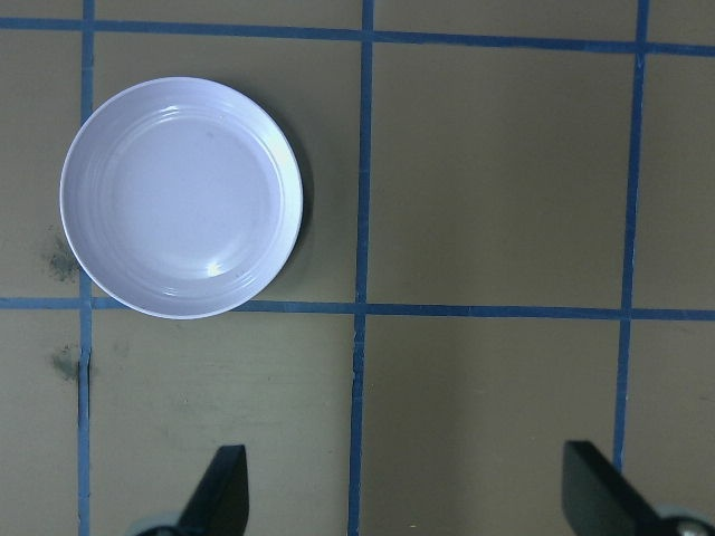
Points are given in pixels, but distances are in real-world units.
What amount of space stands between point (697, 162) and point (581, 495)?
0.442 meters

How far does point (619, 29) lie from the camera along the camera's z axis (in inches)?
18.09

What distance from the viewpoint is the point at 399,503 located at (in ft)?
1.536

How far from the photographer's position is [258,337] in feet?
1.507

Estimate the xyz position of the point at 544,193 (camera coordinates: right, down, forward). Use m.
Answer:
(0.162, -0.064, 0.463)

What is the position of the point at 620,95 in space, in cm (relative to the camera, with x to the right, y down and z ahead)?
(23.0, -15.2, 46.2)

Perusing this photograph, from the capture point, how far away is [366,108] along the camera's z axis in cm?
45.5

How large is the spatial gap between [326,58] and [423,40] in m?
0.087

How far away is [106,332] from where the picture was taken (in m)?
0.455

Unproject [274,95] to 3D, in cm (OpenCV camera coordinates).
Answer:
(-7.8, -14.8, 45.2)

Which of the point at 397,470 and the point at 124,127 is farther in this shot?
the point at 397,470

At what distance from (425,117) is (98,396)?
14.98 inches

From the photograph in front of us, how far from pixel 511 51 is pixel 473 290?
0.215 m

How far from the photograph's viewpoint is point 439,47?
45.5 centimetres

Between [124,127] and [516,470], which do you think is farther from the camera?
[516,470]

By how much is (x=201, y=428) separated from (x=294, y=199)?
0.220m

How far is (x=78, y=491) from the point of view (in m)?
0.460

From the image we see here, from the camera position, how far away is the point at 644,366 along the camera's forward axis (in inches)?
18.55

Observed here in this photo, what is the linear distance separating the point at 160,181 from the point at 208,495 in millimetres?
381

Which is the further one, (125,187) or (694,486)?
(694,486)

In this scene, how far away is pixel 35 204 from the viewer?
0.449 m
